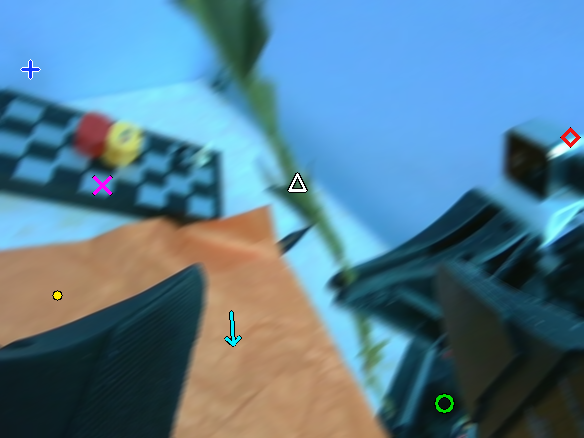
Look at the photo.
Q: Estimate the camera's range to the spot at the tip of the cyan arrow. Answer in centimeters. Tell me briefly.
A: The spot at the tip of the cyan arrow sits about 53.8 cm away.
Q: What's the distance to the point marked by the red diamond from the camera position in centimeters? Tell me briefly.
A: Looks like 22.7 cm.
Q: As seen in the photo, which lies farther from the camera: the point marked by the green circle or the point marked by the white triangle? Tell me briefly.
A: The point marked by the green circle is more distant.
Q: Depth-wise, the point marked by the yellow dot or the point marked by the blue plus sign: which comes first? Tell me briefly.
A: The nearer one is the point marked by the yellow dot.
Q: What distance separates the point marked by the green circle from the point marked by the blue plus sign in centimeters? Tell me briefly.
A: Looks like 79.2 cm.
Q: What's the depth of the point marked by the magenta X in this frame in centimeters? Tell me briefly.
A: The point marked by the magenta X sits about 56.1 cm away.
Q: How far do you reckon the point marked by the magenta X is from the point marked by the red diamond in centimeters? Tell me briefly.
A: 54.4 cm
